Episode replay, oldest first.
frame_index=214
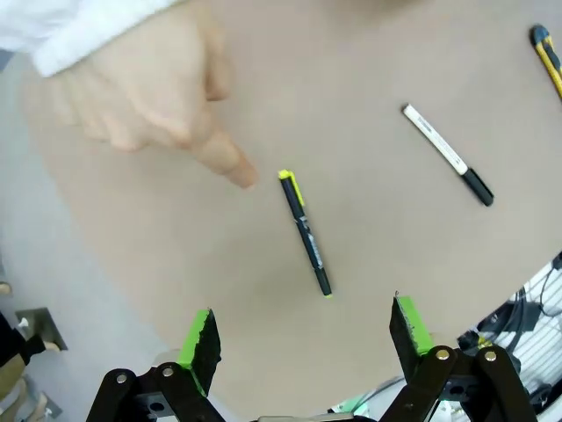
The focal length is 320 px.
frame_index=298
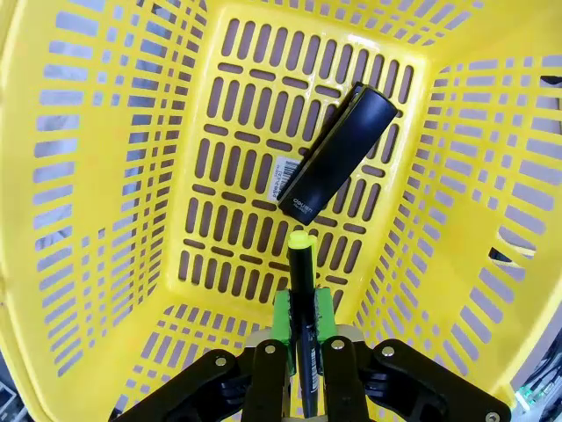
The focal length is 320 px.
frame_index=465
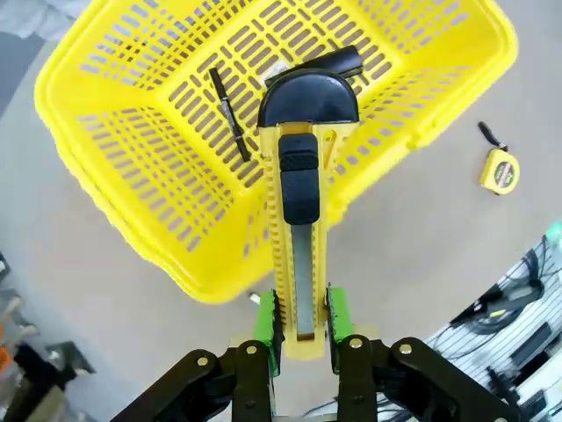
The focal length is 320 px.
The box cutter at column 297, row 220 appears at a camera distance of 12.2 centimeters.
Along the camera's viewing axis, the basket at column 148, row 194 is 26.8 centimeters out.
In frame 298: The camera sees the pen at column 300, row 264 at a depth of 13.9 centimeters.
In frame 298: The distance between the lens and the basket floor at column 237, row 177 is 26.9 centimeters.
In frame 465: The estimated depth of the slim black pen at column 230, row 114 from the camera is 37.6 centimeters.
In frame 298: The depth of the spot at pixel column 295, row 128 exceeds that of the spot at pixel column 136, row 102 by 8.1 centimeters.
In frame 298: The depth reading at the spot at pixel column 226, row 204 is 27.6 centimeters.
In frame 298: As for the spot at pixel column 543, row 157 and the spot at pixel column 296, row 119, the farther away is the spot at pixel column 296, row 119.
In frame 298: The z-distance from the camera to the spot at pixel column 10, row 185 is 9.9 centimeters.
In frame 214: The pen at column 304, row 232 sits 30.2 centimeters from the camera.
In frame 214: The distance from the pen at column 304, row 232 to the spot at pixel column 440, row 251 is 14.8 centimeters.
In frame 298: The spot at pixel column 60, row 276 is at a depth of 14.6 centimeters.
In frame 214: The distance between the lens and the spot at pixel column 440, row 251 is 30.5 centimeters.
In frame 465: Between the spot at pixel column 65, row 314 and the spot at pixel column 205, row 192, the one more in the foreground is the spot at pixel column 205, row 192.
